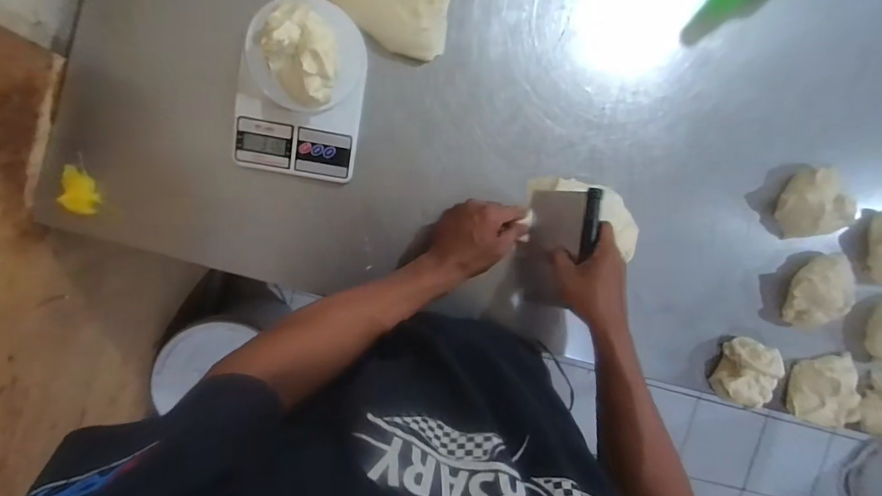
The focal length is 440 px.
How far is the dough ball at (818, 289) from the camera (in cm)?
68.3
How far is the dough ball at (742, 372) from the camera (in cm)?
65.3
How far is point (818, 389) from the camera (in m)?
0.668
